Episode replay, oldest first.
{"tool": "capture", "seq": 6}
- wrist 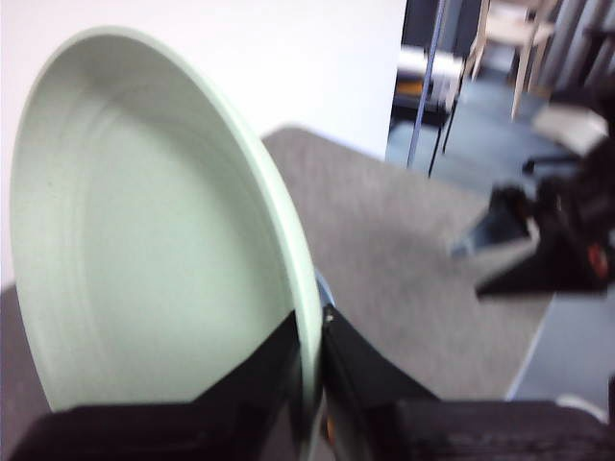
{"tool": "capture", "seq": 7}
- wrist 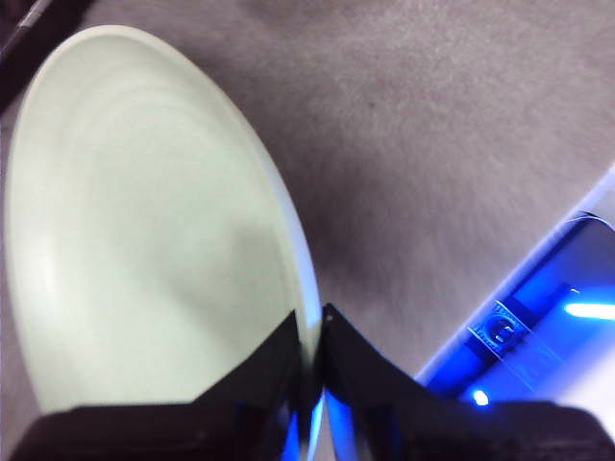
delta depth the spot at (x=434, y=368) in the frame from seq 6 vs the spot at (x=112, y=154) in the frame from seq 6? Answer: 476 mm.
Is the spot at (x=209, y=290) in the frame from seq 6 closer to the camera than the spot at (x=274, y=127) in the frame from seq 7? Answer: Yep.
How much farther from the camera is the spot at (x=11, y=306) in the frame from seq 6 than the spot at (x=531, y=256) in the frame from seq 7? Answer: 556 mm.
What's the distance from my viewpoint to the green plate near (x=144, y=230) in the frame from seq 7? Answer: 195 mm.
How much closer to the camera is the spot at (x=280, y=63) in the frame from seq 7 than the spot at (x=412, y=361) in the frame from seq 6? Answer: 452 mm.
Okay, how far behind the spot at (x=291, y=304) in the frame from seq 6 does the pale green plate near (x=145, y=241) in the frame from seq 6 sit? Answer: 42 mm.
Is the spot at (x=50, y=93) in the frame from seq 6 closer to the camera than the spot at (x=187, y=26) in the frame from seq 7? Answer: Yep.
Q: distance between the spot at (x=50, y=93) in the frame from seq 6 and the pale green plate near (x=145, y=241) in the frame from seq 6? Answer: 73 mm.
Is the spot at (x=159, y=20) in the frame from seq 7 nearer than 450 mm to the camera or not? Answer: Yep.
